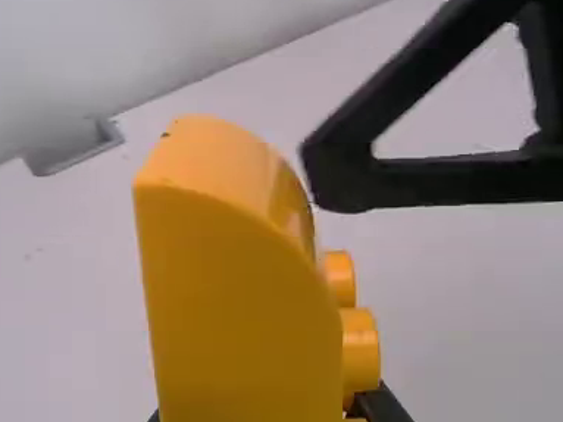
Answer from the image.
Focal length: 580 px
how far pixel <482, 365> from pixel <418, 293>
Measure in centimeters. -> Around 5.0 cm
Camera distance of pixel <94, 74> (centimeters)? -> Around 42.0 cm
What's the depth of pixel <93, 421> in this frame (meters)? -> Around 0.270 m
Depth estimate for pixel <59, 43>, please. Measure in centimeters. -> Around 38.8 cm
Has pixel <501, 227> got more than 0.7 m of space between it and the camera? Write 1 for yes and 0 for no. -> 0
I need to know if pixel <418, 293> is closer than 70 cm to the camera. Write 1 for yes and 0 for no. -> 1
